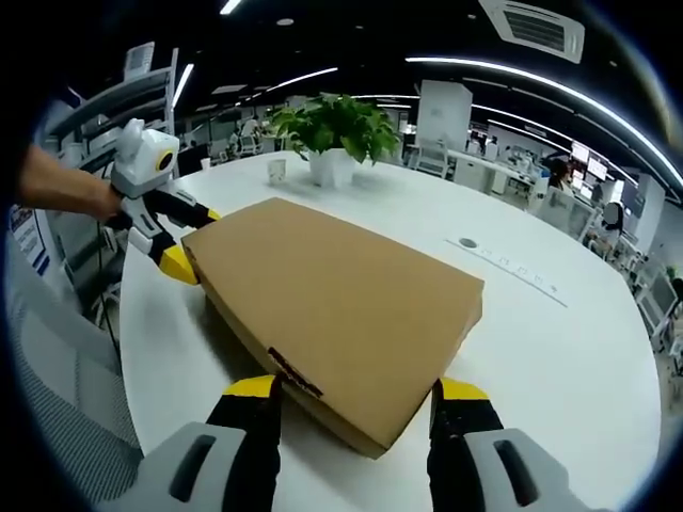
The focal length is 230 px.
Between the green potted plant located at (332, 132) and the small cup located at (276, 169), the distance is 26.3 centimetres.
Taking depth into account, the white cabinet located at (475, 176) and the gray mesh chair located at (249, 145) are 476.0 centimetres apart.
